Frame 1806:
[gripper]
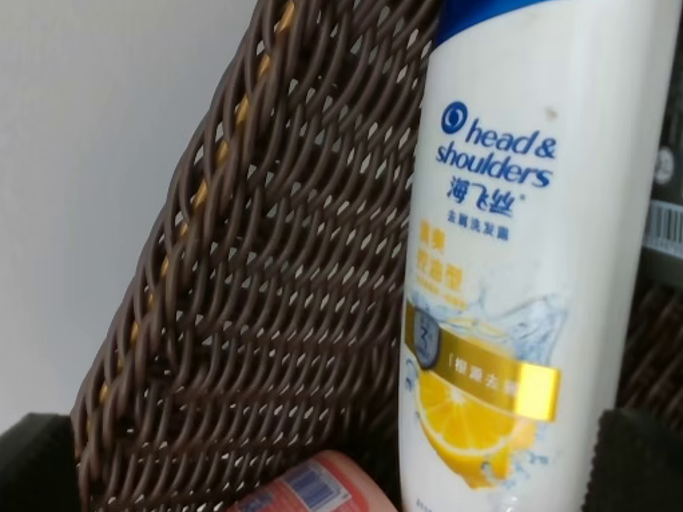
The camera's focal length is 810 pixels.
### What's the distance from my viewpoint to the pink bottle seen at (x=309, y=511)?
231 millimeters.

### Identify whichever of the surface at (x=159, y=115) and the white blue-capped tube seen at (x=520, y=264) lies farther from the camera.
The surface at (x=159, y=115).

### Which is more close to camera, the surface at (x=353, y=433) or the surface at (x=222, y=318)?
The surface at (x=222, y=318).

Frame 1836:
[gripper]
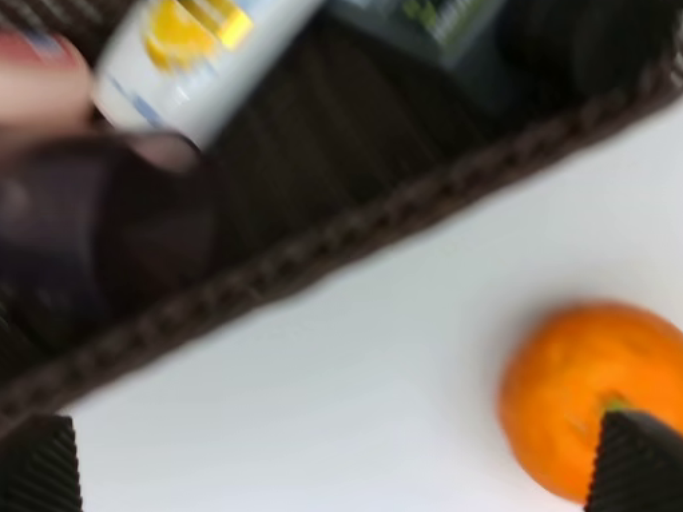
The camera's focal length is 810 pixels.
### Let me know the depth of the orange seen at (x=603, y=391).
278 millimeters.

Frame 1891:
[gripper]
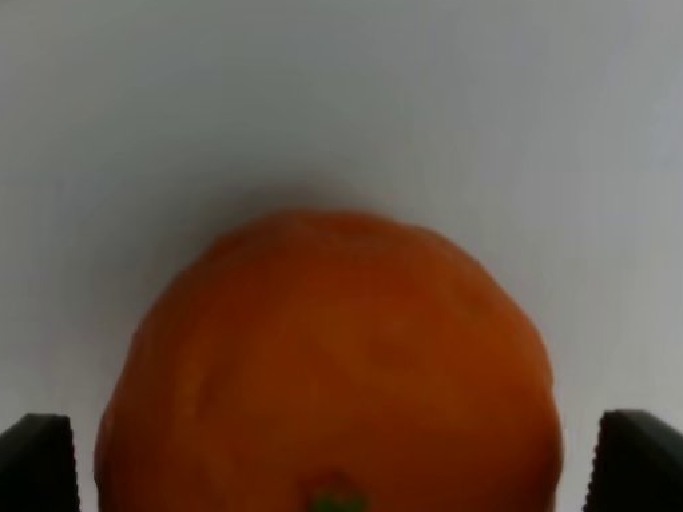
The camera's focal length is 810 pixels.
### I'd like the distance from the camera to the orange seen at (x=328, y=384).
105 millimeters.

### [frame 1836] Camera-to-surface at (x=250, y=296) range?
240 millimeters.

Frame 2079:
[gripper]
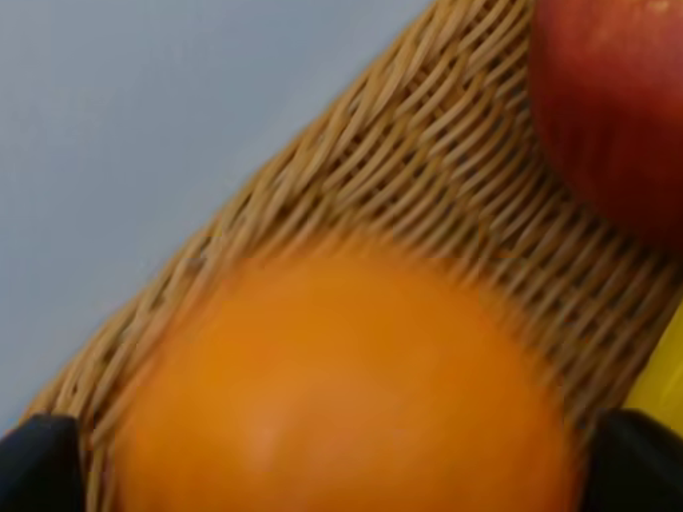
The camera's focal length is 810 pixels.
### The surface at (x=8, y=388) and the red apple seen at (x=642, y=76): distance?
141 millimeters.

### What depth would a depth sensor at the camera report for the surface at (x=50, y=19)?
168 millimeters.

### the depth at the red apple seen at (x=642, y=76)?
151 millimeters.

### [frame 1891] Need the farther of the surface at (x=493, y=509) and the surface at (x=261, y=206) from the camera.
The surface at (x=261, y=206).

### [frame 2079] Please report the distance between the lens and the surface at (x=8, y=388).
173 millimeters.

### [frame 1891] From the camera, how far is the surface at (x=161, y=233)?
149 millimeters.

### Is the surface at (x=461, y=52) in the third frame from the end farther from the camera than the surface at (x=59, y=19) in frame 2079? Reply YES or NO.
YES.

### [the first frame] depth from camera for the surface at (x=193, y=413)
229 millimeters.

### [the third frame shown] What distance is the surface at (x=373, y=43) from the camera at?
149 millimeters.

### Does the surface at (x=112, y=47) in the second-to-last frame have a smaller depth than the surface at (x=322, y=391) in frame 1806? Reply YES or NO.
YES.

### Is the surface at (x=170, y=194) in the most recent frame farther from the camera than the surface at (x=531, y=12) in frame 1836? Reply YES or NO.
NO.

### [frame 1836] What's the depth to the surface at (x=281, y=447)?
330 millimeters.

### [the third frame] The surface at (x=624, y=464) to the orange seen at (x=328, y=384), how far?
38 millimeters.

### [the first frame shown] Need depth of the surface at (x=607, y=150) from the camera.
172 millimeters.

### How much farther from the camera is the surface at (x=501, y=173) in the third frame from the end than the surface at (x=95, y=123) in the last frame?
70 millimeters.

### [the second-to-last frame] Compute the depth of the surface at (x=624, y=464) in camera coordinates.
106 millimeters.

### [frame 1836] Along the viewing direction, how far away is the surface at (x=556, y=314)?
325 millimeters.

